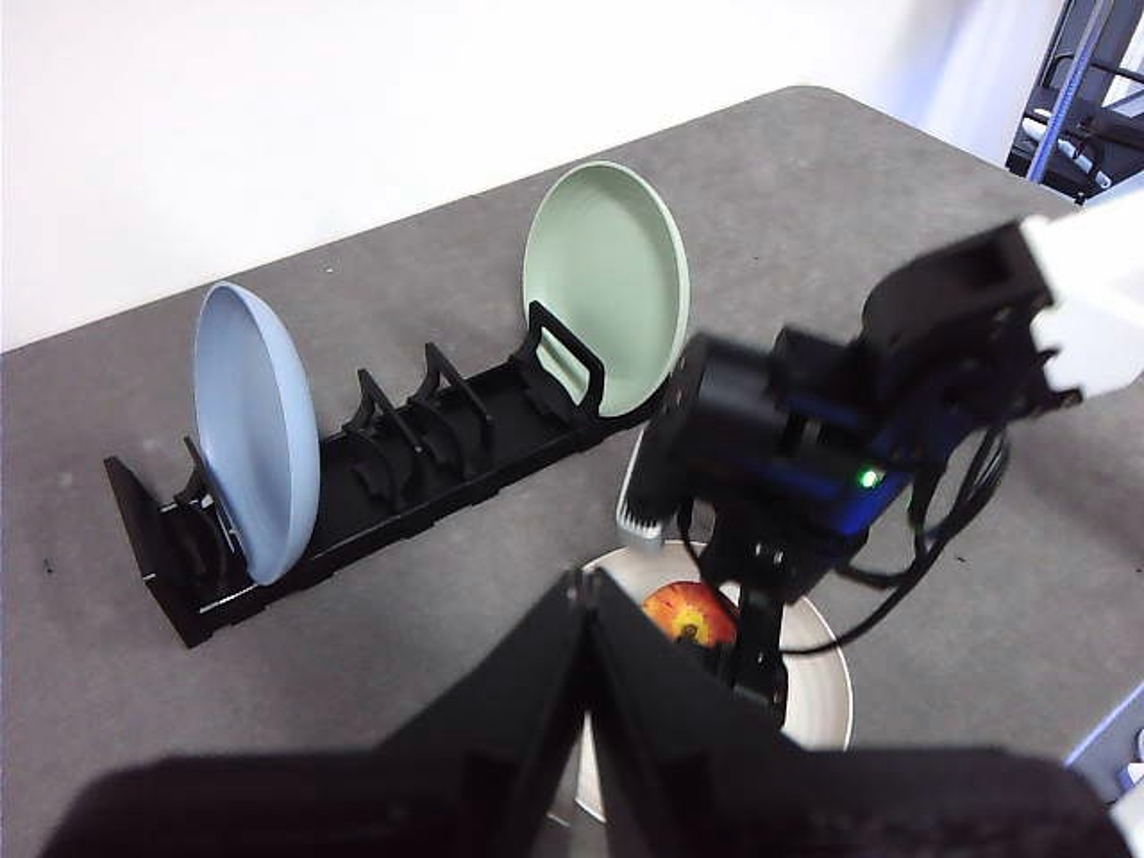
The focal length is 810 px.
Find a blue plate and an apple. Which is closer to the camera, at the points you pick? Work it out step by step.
Blue plate: pixel (252, 392), depth ≈ 56.8 cm
Apple: pixel (689, 608), depth ≈ 45.4 cm
Depths: 45.4 < 56.8
Closer: apple
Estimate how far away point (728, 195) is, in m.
0.936
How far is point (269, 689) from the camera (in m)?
0.522
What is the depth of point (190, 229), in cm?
78.7
